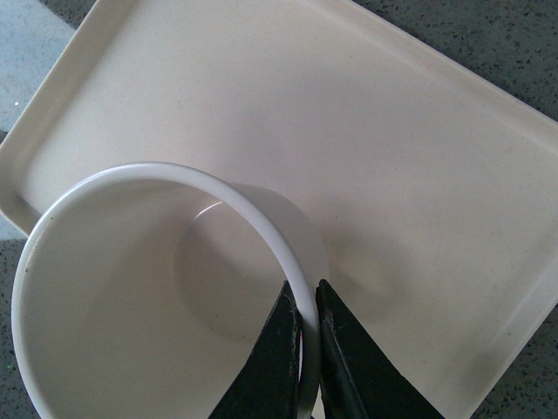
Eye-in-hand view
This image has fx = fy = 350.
Depth order question: does point x=335, y=200 come after point x=192, y=396 going away from the camera?
Answer:
yes
I want to know how far point x=519, y=275 is from the camera. Answer in centimetres. No need to be exact.
Answer:
about 18 centimeters
What is the depth value of point x=424, y=25 in centimetres? No need to be exact.
Answer:
about 20 centimeters
What's the distance from my viewpoint to point x=453, y=113 in centimetres? No need to be exact.
Answer:
about 19 centimeters
